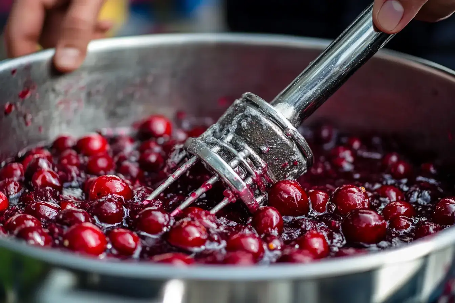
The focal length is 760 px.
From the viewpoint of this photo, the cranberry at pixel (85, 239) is 27.8 centimeters away.
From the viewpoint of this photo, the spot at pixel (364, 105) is 42.7 centimeters away.
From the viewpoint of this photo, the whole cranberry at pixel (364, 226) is 30.2 centimeters away.
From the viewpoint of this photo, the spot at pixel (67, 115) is 42.0 centimeters away.
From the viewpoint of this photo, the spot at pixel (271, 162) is 32.2 centimeters away.
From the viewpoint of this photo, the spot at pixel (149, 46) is 43.0 centimeters away.
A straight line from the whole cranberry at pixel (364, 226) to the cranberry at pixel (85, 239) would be 10.8 centimeters long.
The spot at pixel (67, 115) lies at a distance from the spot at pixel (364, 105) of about 16.4 centimeters.
